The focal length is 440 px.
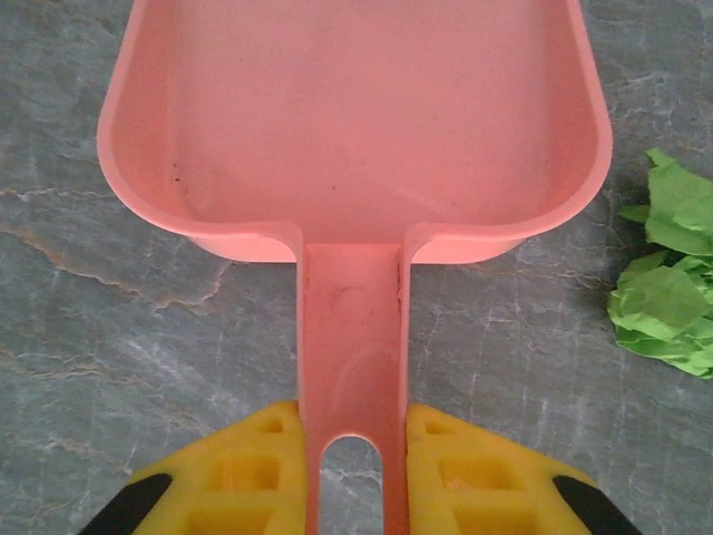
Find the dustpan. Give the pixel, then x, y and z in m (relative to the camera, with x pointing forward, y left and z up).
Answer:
(357, 123), at (0.144, 0.001, 0.047)

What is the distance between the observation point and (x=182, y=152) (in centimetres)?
14.0

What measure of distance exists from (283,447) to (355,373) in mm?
23

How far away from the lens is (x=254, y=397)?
0.519 feet

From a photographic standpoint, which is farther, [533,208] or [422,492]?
[533,208]

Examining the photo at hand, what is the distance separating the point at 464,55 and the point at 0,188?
180 mm

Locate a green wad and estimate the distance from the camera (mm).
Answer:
[668, 279], 132 mm

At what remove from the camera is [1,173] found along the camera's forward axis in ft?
0.54

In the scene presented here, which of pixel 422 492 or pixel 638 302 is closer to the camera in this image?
pixel 422 492

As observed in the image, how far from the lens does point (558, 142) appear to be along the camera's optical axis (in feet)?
0.44

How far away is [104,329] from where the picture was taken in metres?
0.16

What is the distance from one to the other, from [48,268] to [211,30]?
0.350 ft

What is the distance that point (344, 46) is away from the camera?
151 mm

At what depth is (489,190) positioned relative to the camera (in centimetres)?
13.7

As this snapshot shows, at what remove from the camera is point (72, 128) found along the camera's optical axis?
0.17m

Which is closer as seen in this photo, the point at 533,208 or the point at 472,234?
the point at 472,234

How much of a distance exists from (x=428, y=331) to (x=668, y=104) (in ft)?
0.40

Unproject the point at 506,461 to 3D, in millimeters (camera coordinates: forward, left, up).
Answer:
(67, -22, -30)

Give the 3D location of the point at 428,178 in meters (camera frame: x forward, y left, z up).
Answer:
(0.139, -0.021, 0.027)
